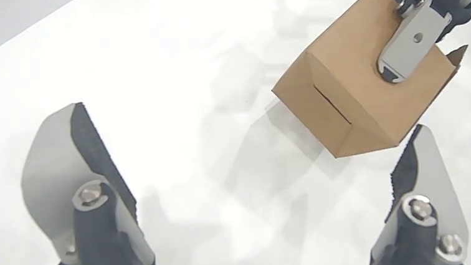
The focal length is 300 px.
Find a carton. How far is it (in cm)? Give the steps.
Pixel: (343, 96)
Opposite edges: (317, 38), (418, 119)
Size in pixels = sqrt((418 - 317)**2 + (119 - 38)**2) = 129 px
True size ~ 8.5 cm
Depth = focal length * true size / size in pixels = 300 * 8.5 / 129 = 19.8 cm
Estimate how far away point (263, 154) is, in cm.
26.4
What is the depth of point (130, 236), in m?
0.076
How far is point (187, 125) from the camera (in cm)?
25.6
